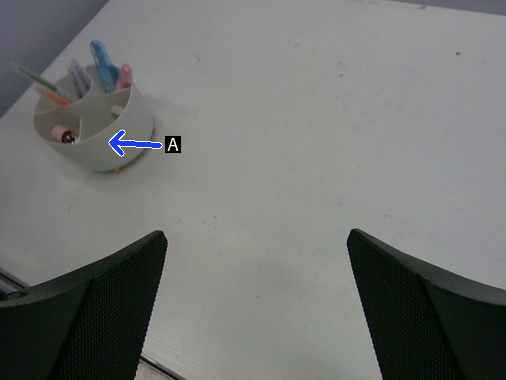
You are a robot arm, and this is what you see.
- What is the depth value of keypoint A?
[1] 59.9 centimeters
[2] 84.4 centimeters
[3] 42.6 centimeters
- 3
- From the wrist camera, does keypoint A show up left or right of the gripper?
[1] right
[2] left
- 2
